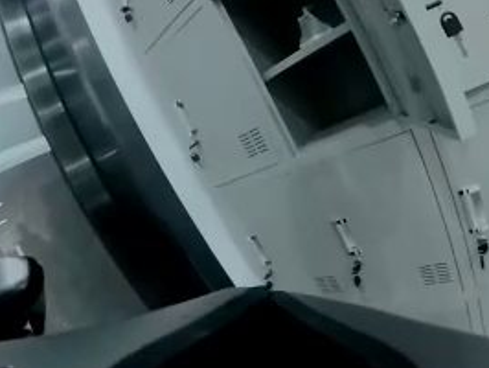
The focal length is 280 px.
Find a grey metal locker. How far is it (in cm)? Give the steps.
Pixel: (223, 116)
Opposite edges: (179, 25), (248, 173)
Size in pixels = sqrt((248 - 179)^2 + (173 - 25)^2) = 163 px
Physical size: about 43.7 cm
Distance = focal length * physical size / size in pixels = 280 * 43.7 / 163 = 75.1 cm
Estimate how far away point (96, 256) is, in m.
0.743
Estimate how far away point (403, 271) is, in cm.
62.0
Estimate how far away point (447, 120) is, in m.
0.280
